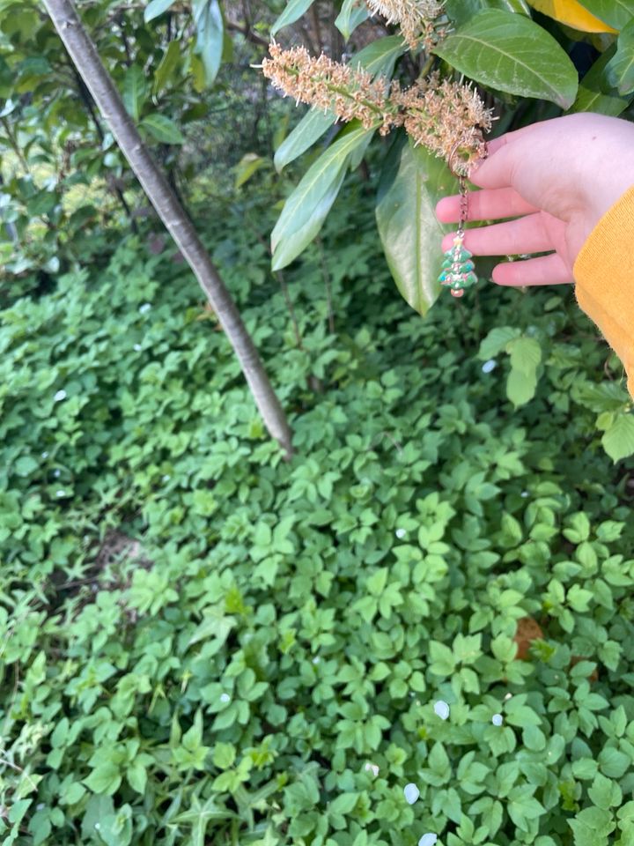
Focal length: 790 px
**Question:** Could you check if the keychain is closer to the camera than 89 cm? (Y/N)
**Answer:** Y

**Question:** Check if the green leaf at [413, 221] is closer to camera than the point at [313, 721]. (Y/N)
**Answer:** Y

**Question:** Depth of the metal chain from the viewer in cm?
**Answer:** 46.1 cm

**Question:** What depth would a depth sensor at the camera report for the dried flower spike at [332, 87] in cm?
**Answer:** 40.2 cm

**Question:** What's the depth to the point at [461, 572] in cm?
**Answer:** 66.2 cm

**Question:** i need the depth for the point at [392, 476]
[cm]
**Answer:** 71.6 cm

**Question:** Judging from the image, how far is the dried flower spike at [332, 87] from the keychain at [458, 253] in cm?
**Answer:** 11.6 cm

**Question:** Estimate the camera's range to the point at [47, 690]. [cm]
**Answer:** 67.4 cm

